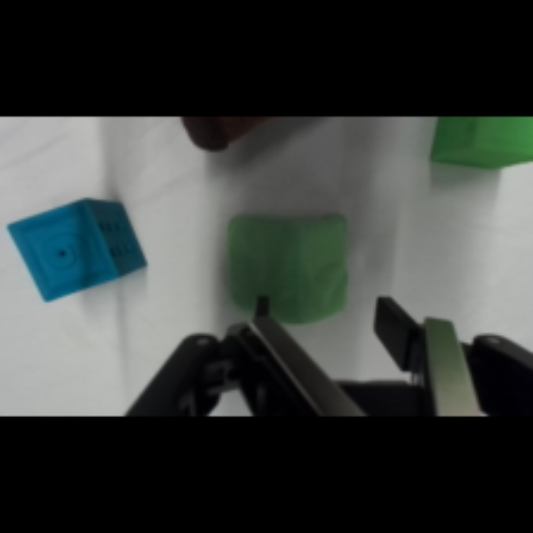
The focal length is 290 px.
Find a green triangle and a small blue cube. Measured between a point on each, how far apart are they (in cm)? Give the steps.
Green triangle: at (289, 265), depth ≈ 21.3 cm
Small blue cube: at (74, 246), depth ≈ 19.6 cm
Difference across the image ≈ 14.8 cm
Depth difference = 21.3 − 19.6 = 1.7 cm
Straight-line distance = √(difference across the image² + depth difference²) = √(14.8² + 1.7²) = 14.9 cm
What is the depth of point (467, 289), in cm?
26.4
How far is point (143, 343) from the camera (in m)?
0.262
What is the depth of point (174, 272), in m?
0.250
